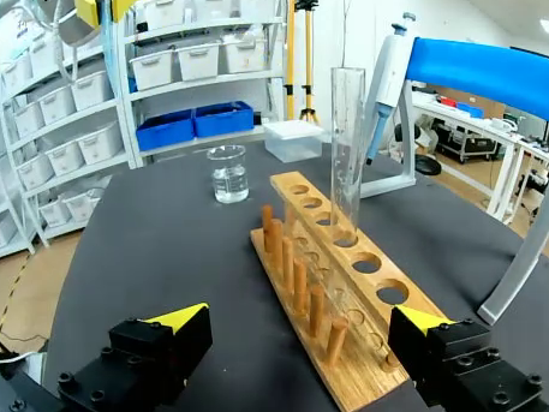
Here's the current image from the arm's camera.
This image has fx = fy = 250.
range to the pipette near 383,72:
0.3 metres
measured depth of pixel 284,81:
1.7 metres
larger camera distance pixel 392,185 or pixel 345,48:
pixel 345,48
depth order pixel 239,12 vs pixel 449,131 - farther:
pixel 449,131
